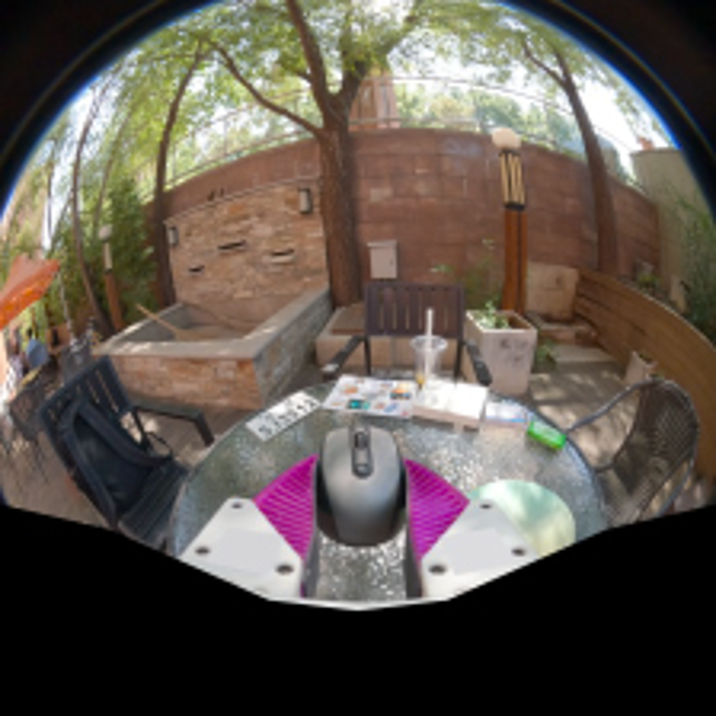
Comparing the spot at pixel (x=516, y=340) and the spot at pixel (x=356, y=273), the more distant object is the spot at pixel (x=356, y=273).
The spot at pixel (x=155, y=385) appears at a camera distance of 208 centimeters.
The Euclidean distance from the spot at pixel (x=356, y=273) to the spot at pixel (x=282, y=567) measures 346 centimeters.
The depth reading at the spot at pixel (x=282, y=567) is 6 centimeters.
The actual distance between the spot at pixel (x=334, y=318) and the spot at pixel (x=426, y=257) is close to 141 centimeters.
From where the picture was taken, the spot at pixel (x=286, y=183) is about 283 centimeters away.
